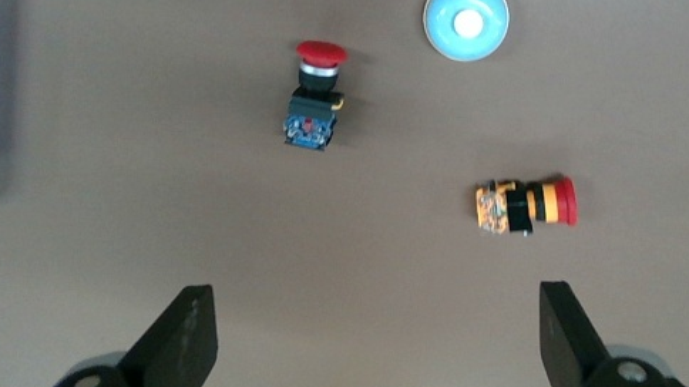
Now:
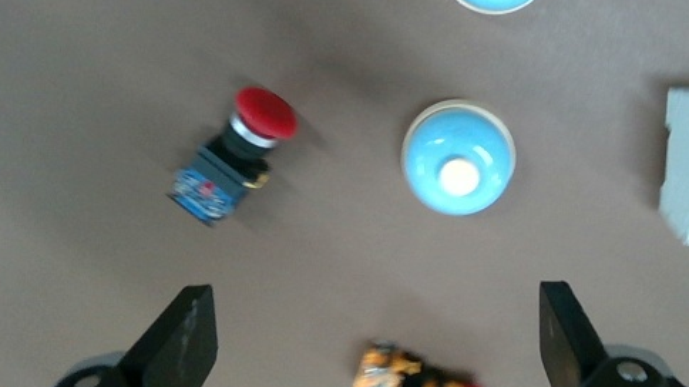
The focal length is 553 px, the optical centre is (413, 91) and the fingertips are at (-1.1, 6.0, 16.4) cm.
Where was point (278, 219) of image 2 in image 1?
[367, 130]
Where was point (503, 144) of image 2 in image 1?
out of view
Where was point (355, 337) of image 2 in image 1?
[462, 190]
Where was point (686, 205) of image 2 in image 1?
out of view
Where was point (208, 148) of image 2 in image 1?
[295, 95]
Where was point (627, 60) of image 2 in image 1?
out of view
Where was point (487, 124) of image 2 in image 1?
out of view
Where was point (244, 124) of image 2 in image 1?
[310, 66]
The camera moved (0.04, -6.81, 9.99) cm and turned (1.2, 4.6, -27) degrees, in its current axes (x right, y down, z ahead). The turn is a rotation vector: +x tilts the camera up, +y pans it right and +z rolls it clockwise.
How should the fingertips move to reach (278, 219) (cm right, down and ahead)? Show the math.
In image 1: (367, 130)
Lens distortion: small
Corrected for the turn = (367, 130) rotated by (-1.2, -4.6, 27) degrees = (308, 106)
Parallax in y = 106 - 219 = -113 px
Pixels from centre = 106 - 91 = 15 px
Depth = (focal length * move down - pixels from centre * move ahead) / parallax = (553 * (-6.81) - 15 * 9.99) / (-113) = (-3765.93 - 149.85) / (-113) = -3915.78 / (-113) = 34.7 cm
Right of the camera = (x - centre x) * depth / focal length = (278 - 413) * 34.7 / 553 = -8.5 cm
Down from the camera = (y - centre y) * depth / focal length = (219 - 91) * 34.7 / 553 = 8.0 cm
From the fingertips = (right, down, depth) - fingertips = (-8.5, 8.0, 34.7) - (-1.1, 6.0, 16.4) = (-7.4, 2.0, 18.3) cm
Between the fingers? no
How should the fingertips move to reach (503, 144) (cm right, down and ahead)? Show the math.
In image 1: out of view, so can't triangulate
Depth by eye: about 29.9 cm
Right of the camera = (x - centre x) * depth / focal length = (503 - 413) * 29.9 / 553 = 4.9 cm
Down from the camera = (y - centre y) * depth / focal length = (144 - 91) * 29.9 / 553 = 2.9 cm
From the fingertips = (right, down, depth) - fingertips = (4.9, 2.9, 29.9) - (-1.1, 6.0, 16.4) = (6.0, -3.1, 13.5) cm
Between the fingers? no
